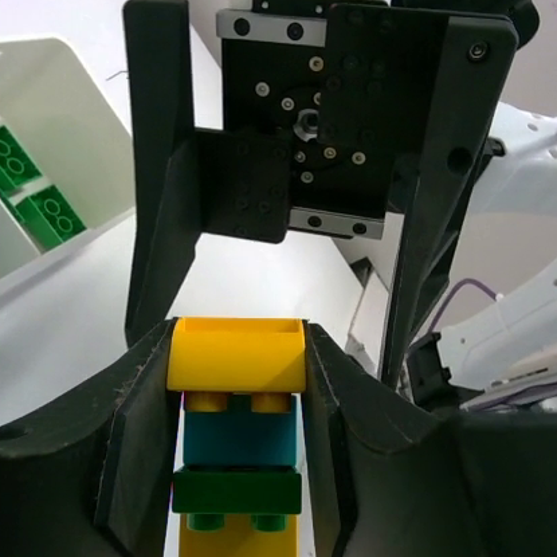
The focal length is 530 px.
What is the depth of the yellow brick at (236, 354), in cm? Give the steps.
True span: about 1.8 cm
Opposite edges: (236, 318), (236, 392)
Apparent span = 392 - 318 = 74 px
Distance from the camera = focal length * true span / apparent span = 530 * 1.8 / 74 = 12.9 cm
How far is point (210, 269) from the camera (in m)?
0.571
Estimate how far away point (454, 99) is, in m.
0.167
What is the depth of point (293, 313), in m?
0.670
